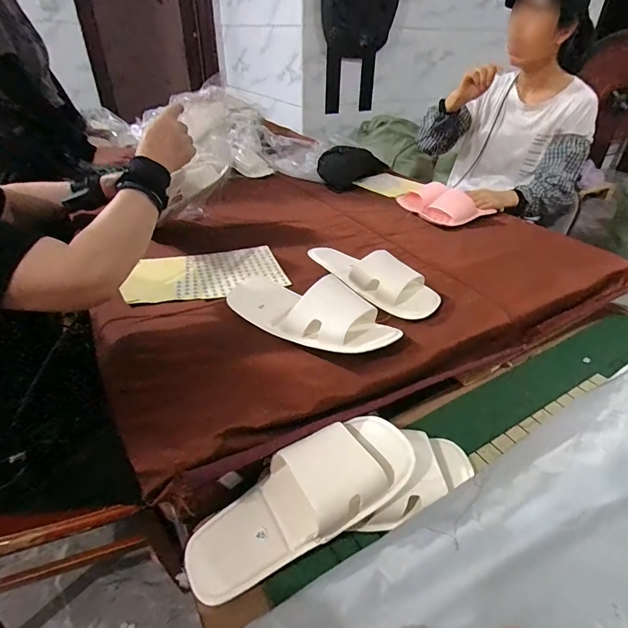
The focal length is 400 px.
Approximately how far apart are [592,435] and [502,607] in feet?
0.95

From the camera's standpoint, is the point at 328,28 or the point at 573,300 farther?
the point at 328,28

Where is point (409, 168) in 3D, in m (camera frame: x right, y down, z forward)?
(0.557, -0.853, 2.330)

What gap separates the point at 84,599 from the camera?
39.39 inches

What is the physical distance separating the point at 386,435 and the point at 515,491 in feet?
0.59

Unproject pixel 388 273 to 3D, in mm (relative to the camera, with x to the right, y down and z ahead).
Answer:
(121, -66, 647)

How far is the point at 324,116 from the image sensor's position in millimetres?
2415

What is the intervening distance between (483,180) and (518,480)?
1.11 meters

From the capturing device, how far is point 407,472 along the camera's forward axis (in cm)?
44.2

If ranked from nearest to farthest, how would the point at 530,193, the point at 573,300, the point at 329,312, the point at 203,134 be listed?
the point at 329,312 → the point at 573,300 → the point at 530,193 → the point at 203,134

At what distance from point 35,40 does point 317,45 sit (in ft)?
4.87

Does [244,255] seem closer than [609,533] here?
No

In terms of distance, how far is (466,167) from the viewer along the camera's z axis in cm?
134.5

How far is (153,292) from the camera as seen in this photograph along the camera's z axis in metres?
0.73

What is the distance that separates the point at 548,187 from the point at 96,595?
160.9 cm

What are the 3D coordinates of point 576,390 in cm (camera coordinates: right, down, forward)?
(42.6, 12.4, 64.4)

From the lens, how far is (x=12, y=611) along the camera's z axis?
950 mm

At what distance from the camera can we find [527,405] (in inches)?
24.66

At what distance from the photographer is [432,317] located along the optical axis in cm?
64.3

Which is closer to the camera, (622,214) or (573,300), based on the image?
(573,300)

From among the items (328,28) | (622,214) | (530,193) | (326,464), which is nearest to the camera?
(326,464)

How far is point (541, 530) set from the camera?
1.525 feet

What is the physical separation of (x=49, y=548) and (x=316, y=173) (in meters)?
1.30
